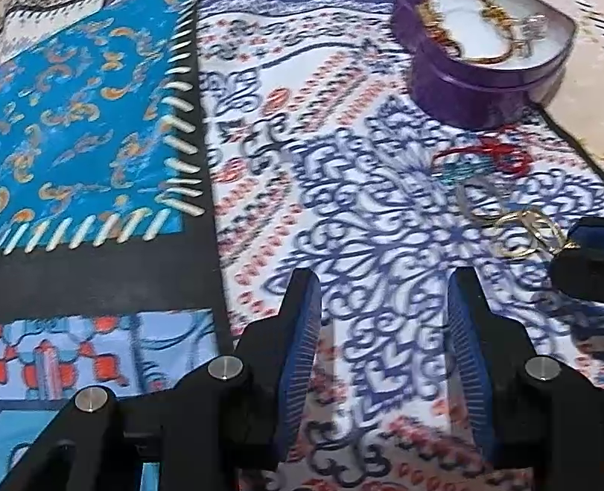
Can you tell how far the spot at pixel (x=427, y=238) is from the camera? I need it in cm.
15.8 cm
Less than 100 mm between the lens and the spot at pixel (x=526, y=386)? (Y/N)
Y
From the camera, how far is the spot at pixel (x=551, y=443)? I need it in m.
0.059 m
